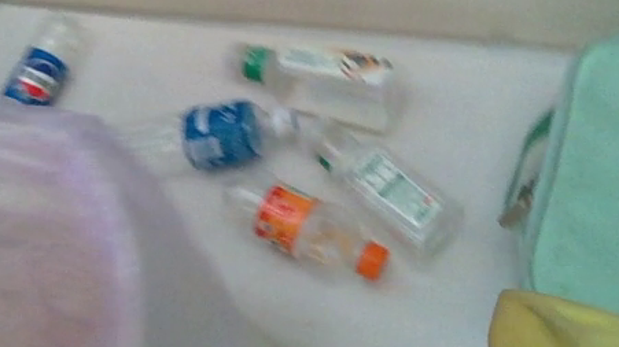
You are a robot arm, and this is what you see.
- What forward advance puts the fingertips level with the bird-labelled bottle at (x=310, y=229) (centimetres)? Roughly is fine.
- 31 centimetres
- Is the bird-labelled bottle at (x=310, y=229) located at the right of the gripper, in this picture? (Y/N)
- Y
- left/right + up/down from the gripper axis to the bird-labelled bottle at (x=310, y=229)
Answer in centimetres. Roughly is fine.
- 6 centimetres to the right / 23 centimetres down
